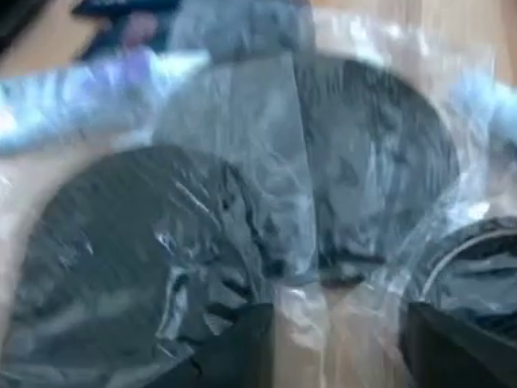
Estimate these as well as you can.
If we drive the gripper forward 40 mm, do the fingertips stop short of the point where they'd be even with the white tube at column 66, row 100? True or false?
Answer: True.
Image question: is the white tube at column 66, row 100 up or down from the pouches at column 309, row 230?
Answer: Up.
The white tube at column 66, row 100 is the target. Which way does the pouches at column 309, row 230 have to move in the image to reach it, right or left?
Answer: Left.
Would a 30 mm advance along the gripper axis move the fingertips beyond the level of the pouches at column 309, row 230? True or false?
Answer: True.
